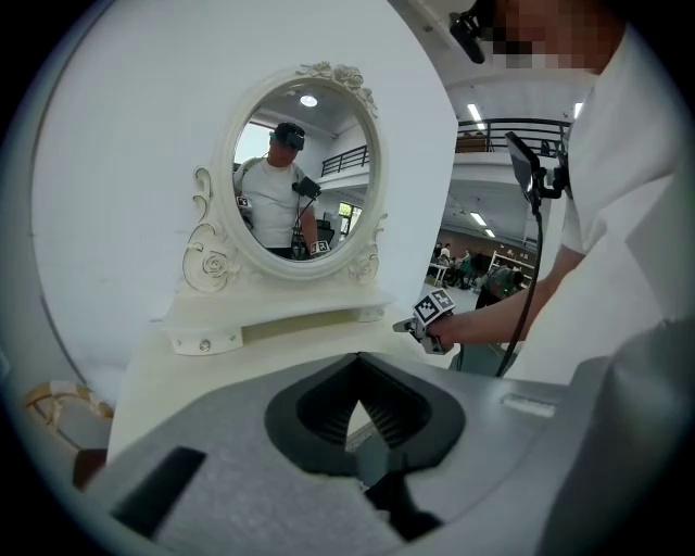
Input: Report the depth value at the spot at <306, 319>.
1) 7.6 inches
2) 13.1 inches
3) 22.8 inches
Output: 3) 22.8 inches
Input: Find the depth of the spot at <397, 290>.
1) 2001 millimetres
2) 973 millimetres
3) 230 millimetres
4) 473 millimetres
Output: 2) 973 millimetres
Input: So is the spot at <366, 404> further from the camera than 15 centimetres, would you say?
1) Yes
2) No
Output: 2) No
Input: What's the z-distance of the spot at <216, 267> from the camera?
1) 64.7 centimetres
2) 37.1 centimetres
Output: 2) 37.1 centimetres
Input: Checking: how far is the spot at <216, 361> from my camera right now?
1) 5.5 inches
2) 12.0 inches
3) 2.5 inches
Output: 2) 12.0 inches
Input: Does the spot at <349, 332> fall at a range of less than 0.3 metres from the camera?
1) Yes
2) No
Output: 2) No
